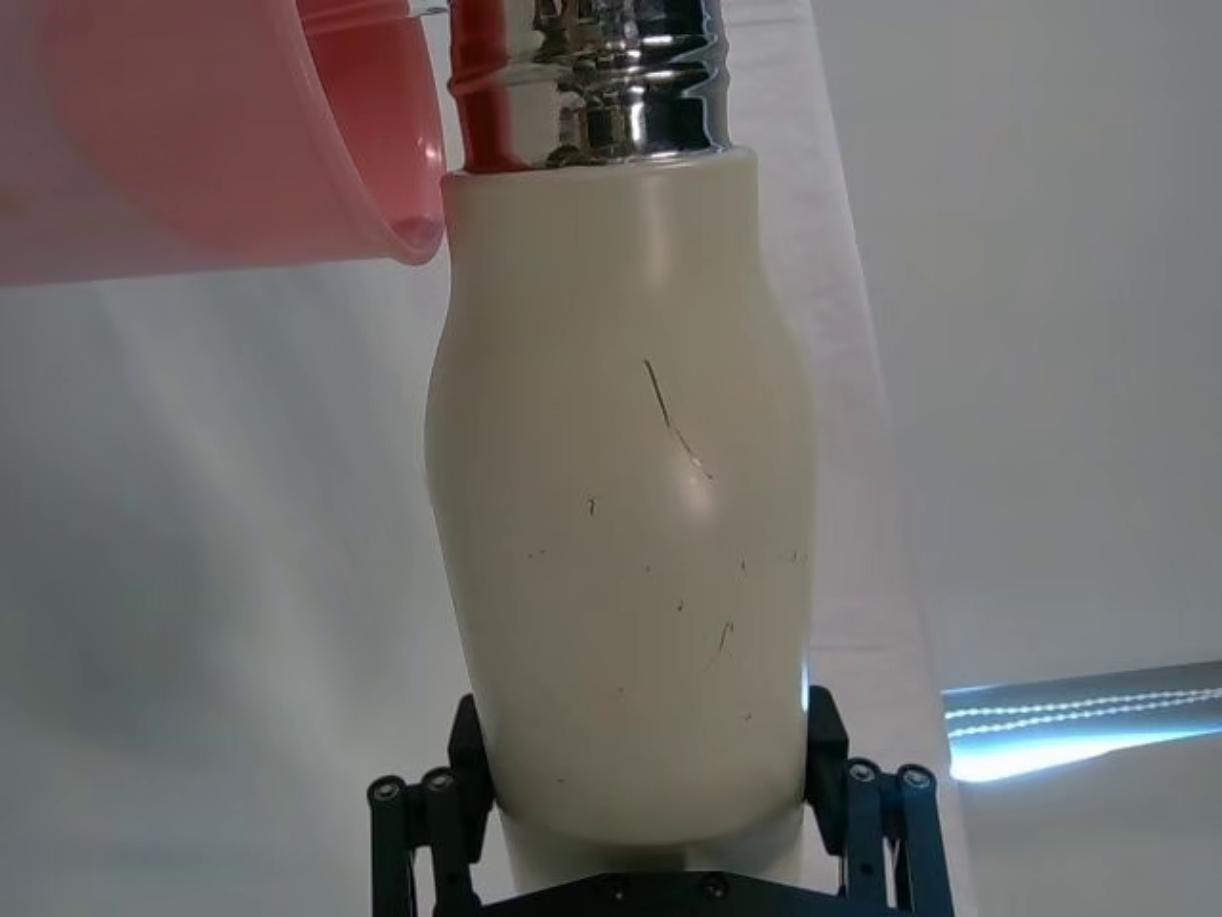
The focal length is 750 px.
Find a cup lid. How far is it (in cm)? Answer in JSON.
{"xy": [231, 134], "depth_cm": 8.7}
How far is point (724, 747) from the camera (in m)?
0.130
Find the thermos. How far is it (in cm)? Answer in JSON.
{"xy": [621, 518], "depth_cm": 10.9}
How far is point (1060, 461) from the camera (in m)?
0.711
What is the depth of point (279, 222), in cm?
9.7
